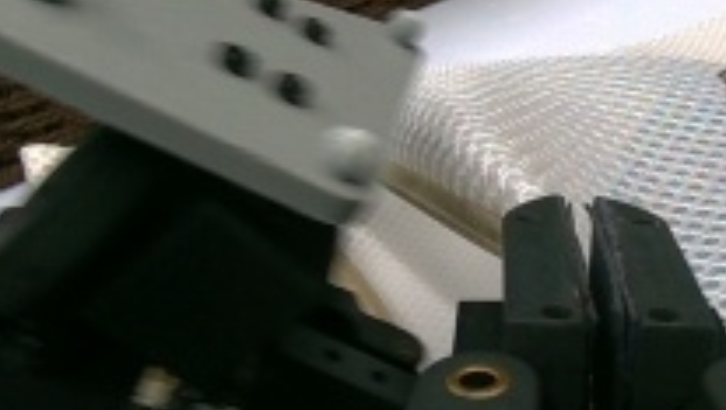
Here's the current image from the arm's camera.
**Give the depth of the spot at (163, 310) relative to the camera. [inches] A rough figure will do.**
around 4 inches

**is the spot at (629, 320) closer than 5 inches to the camera**
yes

**What's the camera's distance to the spot at (661, 292), in inches? A rough figure will do.**
around 3 inches

**depth of the spot at (692, 404)
[inches] A rough figure will do.**
around 3 inches

**Say the depth of the spot at (222, 408). [inches] A rough figure will do.**
around 5 inches

**Say how far the spot at (64, 324) is from the spot at (661, 292). [inches] A rough figure will do.**
around 3 inches

**Quick check: how far is the spot at (692, 404) from the spot at (163, 310), in inches? A rough figure will do.**
around 3 inches

**Depth to the spot at (187, 362), please. [inches] A rough figure will do.**
around 5 inches

